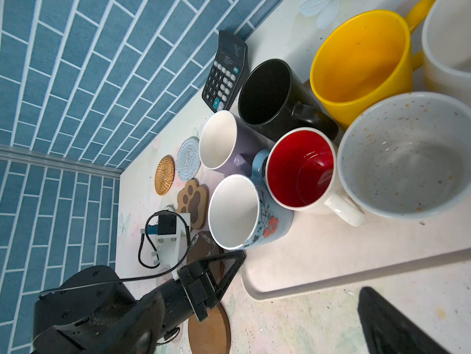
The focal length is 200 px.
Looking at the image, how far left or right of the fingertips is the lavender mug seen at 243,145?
left: 0.018 m
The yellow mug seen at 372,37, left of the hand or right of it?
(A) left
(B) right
B
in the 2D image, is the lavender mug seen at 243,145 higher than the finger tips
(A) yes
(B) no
A
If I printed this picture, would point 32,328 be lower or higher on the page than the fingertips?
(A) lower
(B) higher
A
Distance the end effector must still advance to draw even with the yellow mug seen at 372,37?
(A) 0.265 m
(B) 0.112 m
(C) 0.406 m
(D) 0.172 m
D
